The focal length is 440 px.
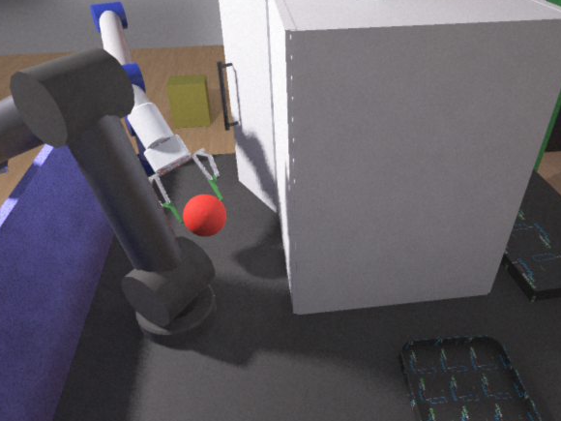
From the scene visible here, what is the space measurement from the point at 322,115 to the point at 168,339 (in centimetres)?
46.4

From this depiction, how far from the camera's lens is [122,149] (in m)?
0.660

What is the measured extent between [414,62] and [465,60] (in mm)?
69

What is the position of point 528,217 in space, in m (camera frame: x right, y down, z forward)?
(0.564, 0.015, 0.985)

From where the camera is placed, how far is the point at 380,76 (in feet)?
1.862

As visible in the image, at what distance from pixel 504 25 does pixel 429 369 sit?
1.720ft

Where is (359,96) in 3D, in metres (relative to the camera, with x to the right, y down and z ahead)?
(0.104, -0.151, 0.581)

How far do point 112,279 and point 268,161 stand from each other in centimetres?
41.2

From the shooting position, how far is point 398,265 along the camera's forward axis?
776mm

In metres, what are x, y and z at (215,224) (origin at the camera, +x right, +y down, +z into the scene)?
(-0.124, 0.026, 0.858)

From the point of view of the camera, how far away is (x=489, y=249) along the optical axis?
77.3 centimetres

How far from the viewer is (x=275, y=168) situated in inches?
39.51

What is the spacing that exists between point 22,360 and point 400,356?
61.3cm

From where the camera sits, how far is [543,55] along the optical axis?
56.8cm

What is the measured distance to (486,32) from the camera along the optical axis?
54.4 centimetres

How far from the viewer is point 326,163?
0.638 metres

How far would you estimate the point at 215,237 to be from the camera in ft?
3.340
